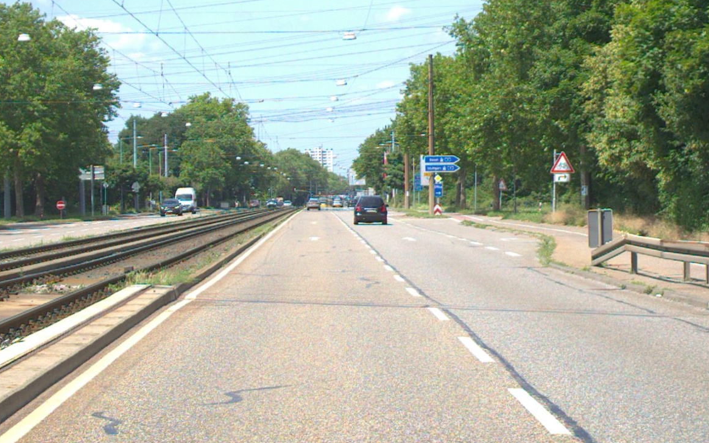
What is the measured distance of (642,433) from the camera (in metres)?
12.7

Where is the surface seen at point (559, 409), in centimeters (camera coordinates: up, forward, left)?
(-125, 1402, -137)

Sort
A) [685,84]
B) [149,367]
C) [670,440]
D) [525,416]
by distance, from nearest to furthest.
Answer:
[670,440] → [525,416] → [149,367] → [685,84]

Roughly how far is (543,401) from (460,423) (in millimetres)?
1479

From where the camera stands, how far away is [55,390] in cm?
1491

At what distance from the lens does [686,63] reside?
47.8 metres

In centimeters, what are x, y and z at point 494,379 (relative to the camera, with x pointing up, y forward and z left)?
(-122, 1616, -108)

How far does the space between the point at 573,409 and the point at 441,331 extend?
24.0 ft

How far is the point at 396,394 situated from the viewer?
49.3 ft

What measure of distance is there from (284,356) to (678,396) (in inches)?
173

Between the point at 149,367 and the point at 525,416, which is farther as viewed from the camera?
the point at 149,367

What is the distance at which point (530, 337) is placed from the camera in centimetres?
2081

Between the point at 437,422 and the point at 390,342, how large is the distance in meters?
6.67

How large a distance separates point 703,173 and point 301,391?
42752mm

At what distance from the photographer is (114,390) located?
15.1 m

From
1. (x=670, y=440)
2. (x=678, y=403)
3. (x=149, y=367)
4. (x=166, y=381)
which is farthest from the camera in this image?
(x=149, y=367)

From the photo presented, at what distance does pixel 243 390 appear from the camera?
15056 mm

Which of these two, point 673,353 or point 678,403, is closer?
point 678,403

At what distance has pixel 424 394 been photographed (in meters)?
15.1

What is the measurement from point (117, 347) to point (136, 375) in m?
2.87

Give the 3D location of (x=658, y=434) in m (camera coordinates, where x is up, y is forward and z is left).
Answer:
(-1.29, 12.82, -1.86)

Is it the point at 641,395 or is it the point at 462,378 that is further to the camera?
the point at 462,378

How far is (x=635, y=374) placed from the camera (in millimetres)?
16760
